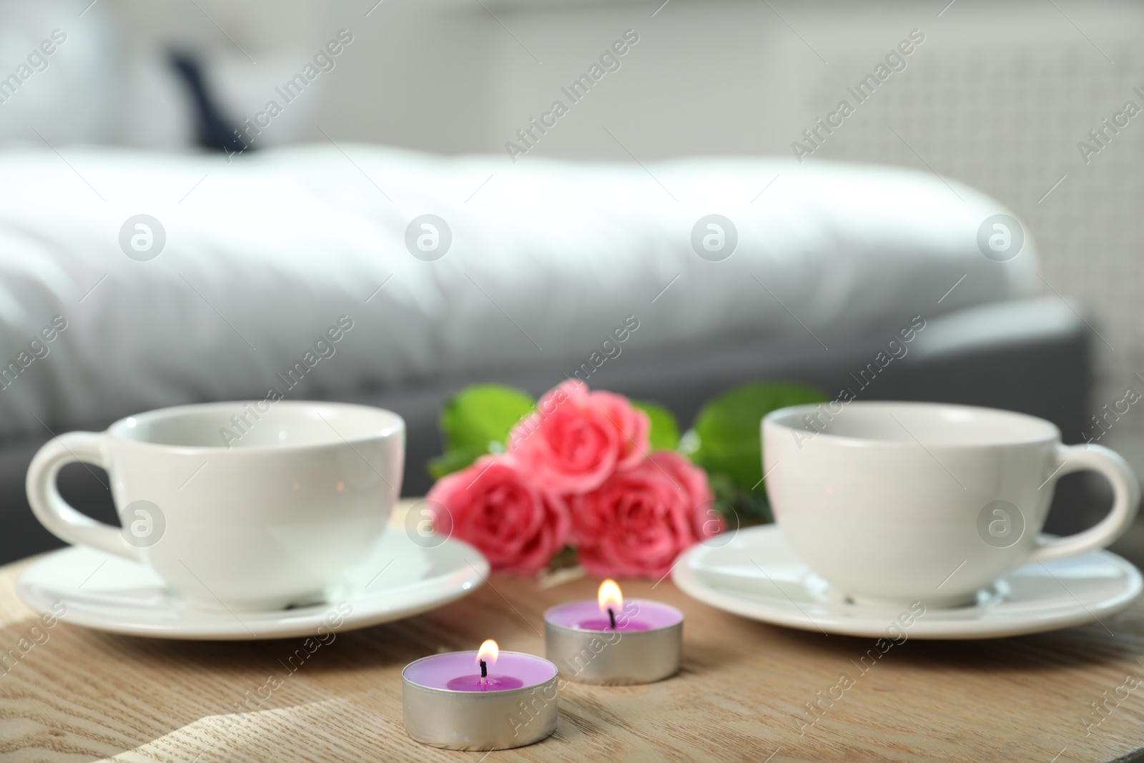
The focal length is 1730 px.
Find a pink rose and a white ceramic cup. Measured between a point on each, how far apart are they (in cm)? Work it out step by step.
Pink rose: pixel (643, 518), depth ≈ 61.2 cm
White ceramic cup: pixel (236, 497), depth ≈ 50.4 cm
Offset in the image plane ≈ 12.4 cm
Depth offset = 61.2 - 50.4 = 10.8 cm
Total distance = √(offset in the image plane² + depth offset²) = √(12.4² + 10.8²) = 16.4 cm
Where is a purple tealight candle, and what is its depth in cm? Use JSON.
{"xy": [480, 699], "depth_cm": 44.2}
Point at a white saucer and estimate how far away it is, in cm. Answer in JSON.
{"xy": [171, 618], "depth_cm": 51.4}
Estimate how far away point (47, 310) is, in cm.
76.0
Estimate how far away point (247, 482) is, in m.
0.503
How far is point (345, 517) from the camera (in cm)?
52.0
